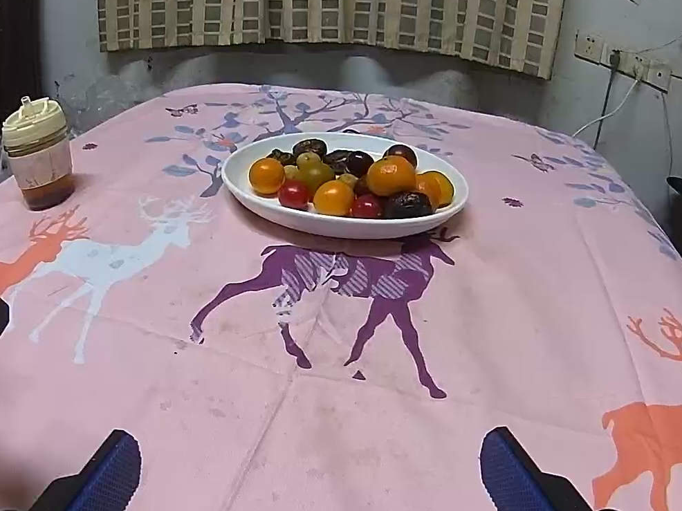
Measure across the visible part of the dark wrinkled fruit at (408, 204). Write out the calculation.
Physical size ~ 4.0 cm
Opposite edges: (383, 207), (430, 202)
Apparent size = sqrt((430 - 383)**2 + (207 - 202)**2) = 47 px
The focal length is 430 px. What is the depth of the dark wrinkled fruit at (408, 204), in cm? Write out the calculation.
Depth = focal length * physical size / apparent size = 430 * 4.0 / 47 = 36.6 cm
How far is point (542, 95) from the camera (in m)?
0.986
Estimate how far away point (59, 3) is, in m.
1.088
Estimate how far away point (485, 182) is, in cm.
49.4
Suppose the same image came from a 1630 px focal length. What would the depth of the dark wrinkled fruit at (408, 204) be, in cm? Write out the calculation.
Depth = focal length * physical size / apparent size = 1630 * 4.0 / 47 = 138.7 cm
